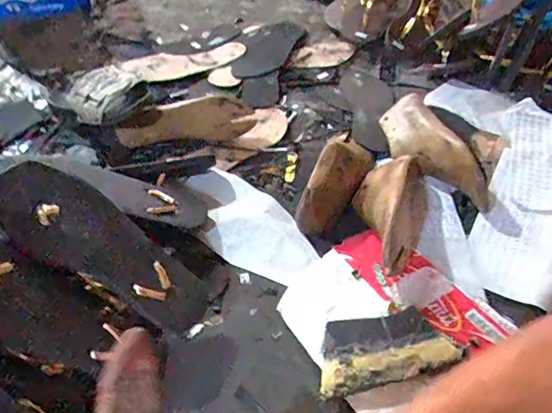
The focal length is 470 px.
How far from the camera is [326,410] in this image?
0.49 meters

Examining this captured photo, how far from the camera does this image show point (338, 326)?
1.760ft

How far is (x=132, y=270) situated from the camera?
21.74 inches

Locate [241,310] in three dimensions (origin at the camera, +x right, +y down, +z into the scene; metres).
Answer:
(-0.042, 0.128, 0.579)

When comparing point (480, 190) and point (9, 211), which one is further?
point (480, 190)

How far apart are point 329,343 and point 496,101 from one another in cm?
58.2

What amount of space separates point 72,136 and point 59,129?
3.6 centimetres

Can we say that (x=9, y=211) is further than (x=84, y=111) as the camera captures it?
No

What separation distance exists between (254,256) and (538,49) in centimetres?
78.4

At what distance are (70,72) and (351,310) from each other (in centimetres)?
70.8

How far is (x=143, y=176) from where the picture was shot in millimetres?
659

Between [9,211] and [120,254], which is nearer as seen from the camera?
[9,211]

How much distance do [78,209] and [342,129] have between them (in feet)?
1.52

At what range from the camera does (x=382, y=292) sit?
0.58 m

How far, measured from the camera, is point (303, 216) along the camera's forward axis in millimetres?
647

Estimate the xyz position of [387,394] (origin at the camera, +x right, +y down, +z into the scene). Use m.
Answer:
(0.116, 0.195, 0.487)

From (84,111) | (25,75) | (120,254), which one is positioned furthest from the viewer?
(25,75)

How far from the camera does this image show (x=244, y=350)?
0.55 m

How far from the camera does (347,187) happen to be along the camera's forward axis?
67.2 centimetres

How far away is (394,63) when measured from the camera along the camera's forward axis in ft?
3.23

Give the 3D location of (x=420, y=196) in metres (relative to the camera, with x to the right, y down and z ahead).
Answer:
(0.212, -0.014, 0.690)

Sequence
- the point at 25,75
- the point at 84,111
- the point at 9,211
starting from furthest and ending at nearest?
the point at 25,75
the point at 84,111
the point at 9,211

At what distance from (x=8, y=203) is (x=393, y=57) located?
0.79 m
